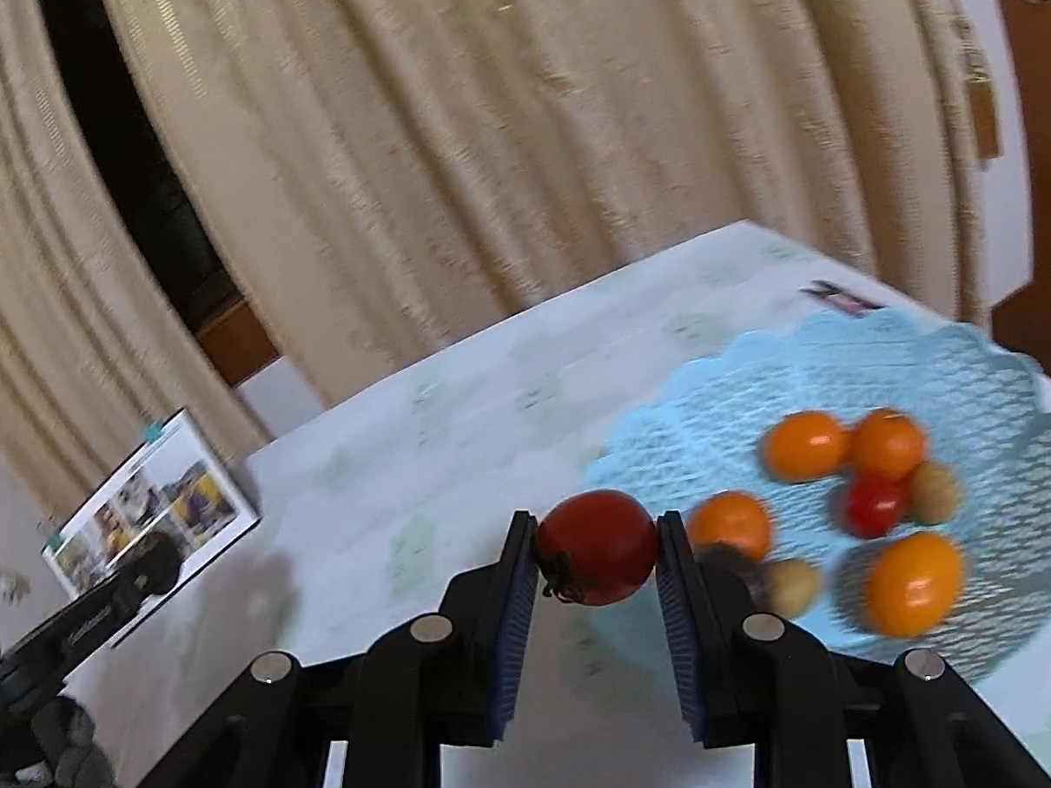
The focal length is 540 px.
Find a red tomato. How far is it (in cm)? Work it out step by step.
Location: (595, 548)
Edges: (585, 493), (609, 603)
Apparent span = sqrt((609 - 585)^2 + (603 - 493)^2) = 113 px
Real span ≈ 2.5 cm
Distance from the camera = focal length * real span / apparent span = 540 * 2.5 / 113 = 11.9 cm
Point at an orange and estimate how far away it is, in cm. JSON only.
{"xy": [913, 584], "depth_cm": 15.4}
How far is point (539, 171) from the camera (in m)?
0.706
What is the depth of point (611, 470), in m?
0.244
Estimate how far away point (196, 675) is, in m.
0.300
